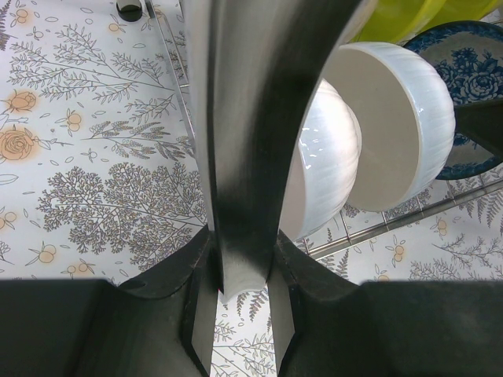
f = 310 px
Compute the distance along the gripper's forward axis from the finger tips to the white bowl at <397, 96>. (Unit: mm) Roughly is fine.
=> Around 70 millimeters to go.
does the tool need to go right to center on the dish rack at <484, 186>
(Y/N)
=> Y
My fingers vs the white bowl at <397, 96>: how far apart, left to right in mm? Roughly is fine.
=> Maybe 87 millimeters right.
